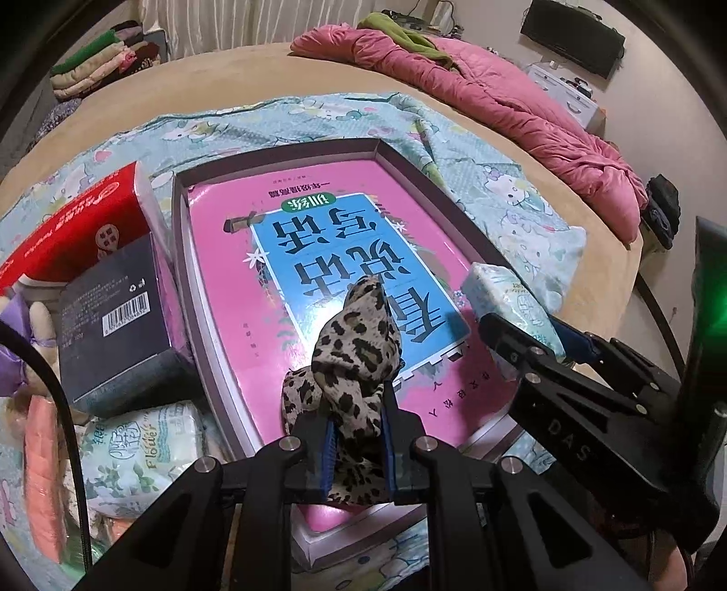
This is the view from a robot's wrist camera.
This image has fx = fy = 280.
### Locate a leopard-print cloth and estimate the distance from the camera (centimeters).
<352, 364>, 9 centimeters

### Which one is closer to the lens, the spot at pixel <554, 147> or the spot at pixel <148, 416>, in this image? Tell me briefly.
I'd say the spot at pixel <148, 416>.

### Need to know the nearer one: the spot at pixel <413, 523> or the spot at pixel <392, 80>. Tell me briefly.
It's the spot at pixel <413, 523>.

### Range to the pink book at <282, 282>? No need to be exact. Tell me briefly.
I'd estimate 19 centimeters.

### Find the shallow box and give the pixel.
<180, 200>

